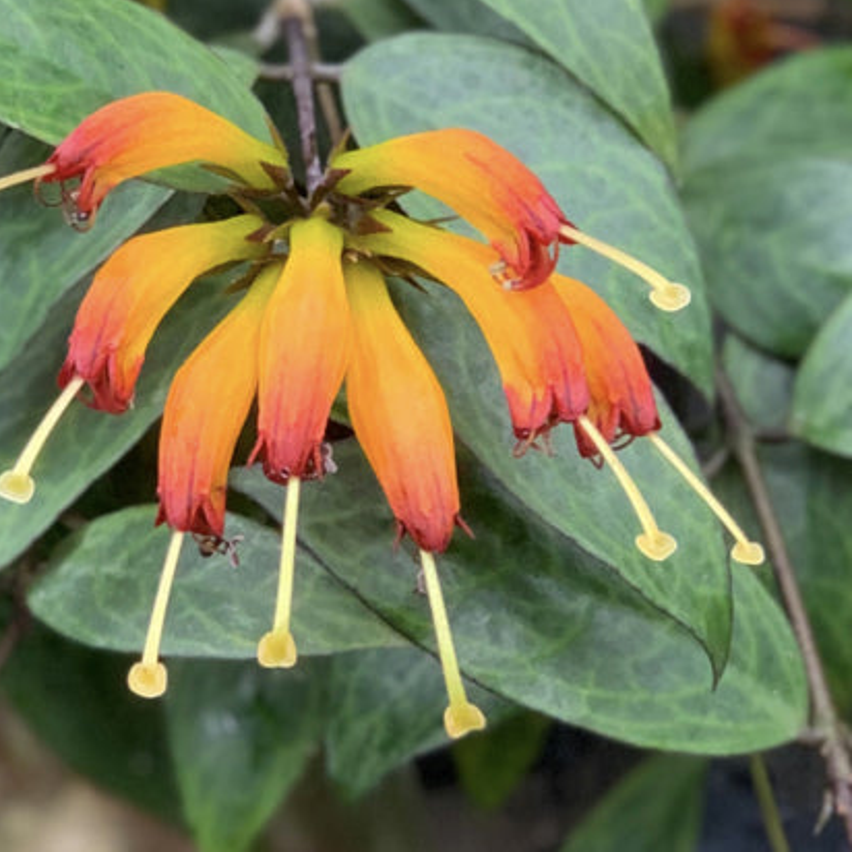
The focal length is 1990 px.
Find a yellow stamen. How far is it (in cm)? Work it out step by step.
Location: (282, 615)
Edges: (276, 666), (294, 478)
Size in the image = √((294 - 276)² + (666 - 478)²) = 189 px
Physical size ≈ 2.6 cm
Depth = focal length · physical size / size in the image = 1990 · 2.6 / 189 = 27.4 cm
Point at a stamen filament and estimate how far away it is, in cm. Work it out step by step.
Location: (447, 656)
Edges: (422, 549), (466, 733)
Size in the image = √((466 - 422)² + (733 - 549)²) = 189 px
Physical size ≈ 2.6 cm
Depth = focal length · physical size / size in the image = 1990 · 2.6 / 189 = 27.4 cm
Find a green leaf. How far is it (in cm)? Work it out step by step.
Location: (555, 621)
Edges: (236, 480), (803, 720)
Size in the image = √((803 - 236)² + (720 - 480)²) = 616 px
Physical size ≈ 9.8 cm
Depth = focal length · physical size / size in the image = 1990 · 9.8 / 616 = 31.7 cm
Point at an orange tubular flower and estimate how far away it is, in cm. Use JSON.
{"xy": [131, 158], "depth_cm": 28.3}
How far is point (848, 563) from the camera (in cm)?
39.4
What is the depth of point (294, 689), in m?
0.41
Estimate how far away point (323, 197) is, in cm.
29.7
